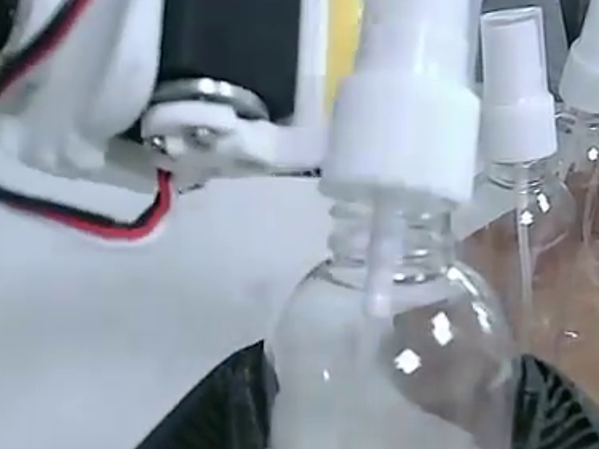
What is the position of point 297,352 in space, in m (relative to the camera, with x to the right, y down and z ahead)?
(0.000, 0.023, 0.128)

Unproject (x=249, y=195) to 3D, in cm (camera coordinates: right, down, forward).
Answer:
(-3.0, -1.8, 46.2)

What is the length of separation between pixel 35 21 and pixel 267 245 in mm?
291

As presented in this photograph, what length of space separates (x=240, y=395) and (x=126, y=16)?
0.06m

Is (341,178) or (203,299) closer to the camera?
(341,178)

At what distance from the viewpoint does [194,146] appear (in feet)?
0.42

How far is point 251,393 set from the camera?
0.12 meters

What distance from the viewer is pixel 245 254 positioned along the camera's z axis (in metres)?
0.41

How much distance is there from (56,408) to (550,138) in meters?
0.23

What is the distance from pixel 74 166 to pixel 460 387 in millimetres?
79

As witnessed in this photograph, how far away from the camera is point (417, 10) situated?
0.380 ft

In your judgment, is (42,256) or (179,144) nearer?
(179,144)

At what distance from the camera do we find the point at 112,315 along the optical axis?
0.37m

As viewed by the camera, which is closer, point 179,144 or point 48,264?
point 179,144

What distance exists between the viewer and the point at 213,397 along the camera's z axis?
12.2cm

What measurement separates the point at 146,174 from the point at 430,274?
0.06m

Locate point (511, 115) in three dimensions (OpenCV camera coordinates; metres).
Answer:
(0.063, -0.032, 0.211)

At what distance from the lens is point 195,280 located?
0.39 meters

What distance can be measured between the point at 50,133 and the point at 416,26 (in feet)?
0.21

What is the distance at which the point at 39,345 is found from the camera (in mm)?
356

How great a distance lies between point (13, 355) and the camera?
13.88 inches
